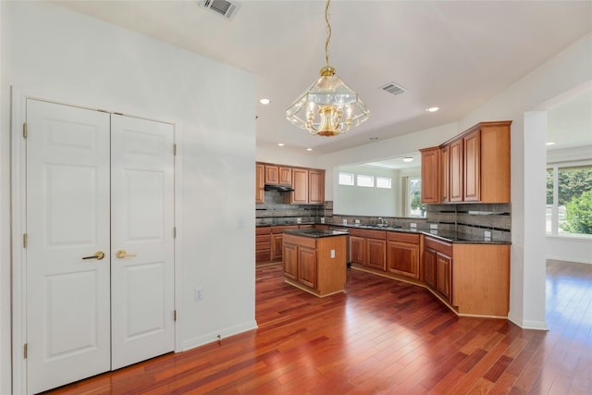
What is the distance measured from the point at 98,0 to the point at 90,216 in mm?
1588

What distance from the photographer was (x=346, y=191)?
7.93 meters

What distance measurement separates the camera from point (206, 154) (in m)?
2.55

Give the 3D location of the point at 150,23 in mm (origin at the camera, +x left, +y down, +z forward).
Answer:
(1184, -1414, 2082)

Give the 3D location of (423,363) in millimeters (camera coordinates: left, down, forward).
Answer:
(-1094, 1424, 2203)

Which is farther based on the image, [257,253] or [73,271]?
[257,253]

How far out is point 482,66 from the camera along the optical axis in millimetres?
2662

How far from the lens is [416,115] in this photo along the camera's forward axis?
160 inches

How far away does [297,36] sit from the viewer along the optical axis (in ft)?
7.20

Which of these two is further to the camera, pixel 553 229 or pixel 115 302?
pixel 553 229

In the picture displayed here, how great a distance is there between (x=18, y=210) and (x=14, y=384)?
1179mm

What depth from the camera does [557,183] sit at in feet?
20.4

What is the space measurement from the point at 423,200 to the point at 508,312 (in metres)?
2.08

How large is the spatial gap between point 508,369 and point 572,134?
5273 mm

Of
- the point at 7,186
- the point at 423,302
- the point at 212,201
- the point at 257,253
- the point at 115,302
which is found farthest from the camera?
the point at 257,253

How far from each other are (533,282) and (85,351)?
4350 mm

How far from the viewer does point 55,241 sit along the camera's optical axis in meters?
1.88

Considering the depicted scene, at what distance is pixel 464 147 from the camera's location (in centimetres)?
353

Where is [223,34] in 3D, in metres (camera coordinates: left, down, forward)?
(0.62, -1.40, 2.20)

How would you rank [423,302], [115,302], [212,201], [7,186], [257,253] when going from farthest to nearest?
[257,253], [423,302], [212,201], [115,302], [7,186]

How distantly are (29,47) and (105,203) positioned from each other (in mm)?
1189

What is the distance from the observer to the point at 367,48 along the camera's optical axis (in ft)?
7.75

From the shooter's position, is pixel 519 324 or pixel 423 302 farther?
pixel 423 302
